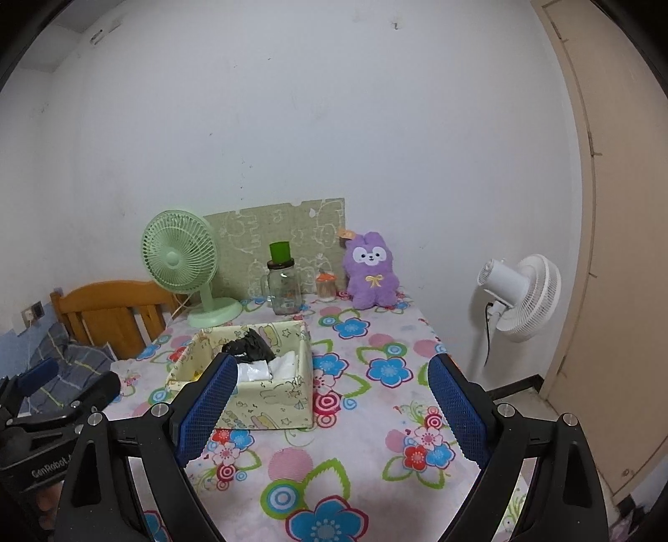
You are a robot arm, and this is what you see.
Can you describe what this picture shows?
A table with a colourful floral cloth holds a green fan, a patterned box, a jar with a green lid and a purple plush toy, with a white fan off to the right and black gripper jaws in the foreground.
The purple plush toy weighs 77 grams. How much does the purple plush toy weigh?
77 grams
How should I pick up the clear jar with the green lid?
Grip it firmly around the body rather than by the lid, and keep it upright in case it is breakable.
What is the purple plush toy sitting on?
It is sitting on the table covered with a flowery cloth.
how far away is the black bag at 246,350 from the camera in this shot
about 34.2 cm
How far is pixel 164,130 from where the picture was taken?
about 59.9 cm
